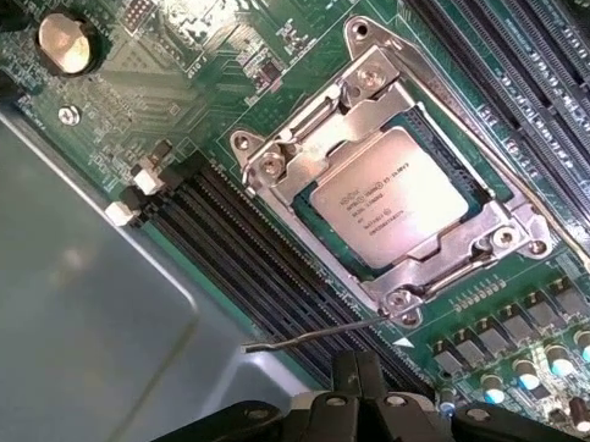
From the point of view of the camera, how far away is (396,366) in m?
0.198

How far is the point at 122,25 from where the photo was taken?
16.6 centimetres

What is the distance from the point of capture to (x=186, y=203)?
190mm

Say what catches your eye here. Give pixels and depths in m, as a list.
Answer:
- cpu (390,202): 0.161 m

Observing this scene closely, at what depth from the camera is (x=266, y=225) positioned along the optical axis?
0.186 metres

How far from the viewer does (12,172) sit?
0.179 metres

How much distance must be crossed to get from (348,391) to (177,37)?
0.125m

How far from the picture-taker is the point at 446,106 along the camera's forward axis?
0.426 feet

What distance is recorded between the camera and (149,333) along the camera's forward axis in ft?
0.599

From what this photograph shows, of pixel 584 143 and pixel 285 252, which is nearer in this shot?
pixel 584 143

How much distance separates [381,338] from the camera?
7.86 inches

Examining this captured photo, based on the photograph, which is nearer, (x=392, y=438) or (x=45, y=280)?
(x=392, y=438)

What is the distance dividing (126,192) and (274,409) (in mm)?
105

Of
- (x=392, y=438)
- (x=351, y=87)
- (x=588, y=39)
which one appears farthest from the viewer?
(x=351, y=87)

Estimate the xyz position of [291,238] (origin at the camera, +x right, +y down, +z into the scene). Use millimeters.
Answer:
(-1, 7, 189)

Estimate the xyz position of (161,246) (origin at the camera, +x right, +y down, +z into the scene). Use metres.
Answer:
(-0.056, 0.010, 0.205)

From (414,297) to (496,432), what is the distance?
0.295ft

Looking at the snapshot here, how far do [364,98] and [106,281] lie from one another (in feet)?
0.377
